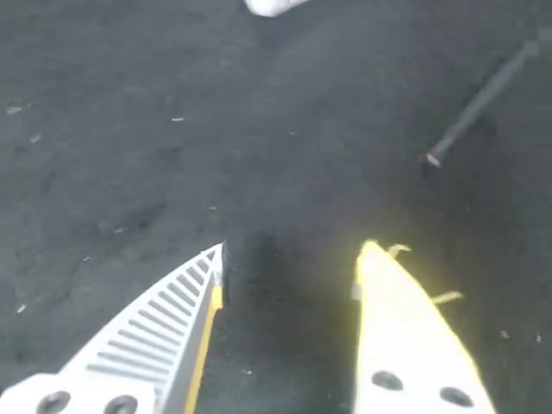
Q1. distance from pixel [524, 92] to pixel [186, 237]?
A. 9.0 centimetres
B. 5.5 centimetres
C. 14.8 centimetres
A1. C

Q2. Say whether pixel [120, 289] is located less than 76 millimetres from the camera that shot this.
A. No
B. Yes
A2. A

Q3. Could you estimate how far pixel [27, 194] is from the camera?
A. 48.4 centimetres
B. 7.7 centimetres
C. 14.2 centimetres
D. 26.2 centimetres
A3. C

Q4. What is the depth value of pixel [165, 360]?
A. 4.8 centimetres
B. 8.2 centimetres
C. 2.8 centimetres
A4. B

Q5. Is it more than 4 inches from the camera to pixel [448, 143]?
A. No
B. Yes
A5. B

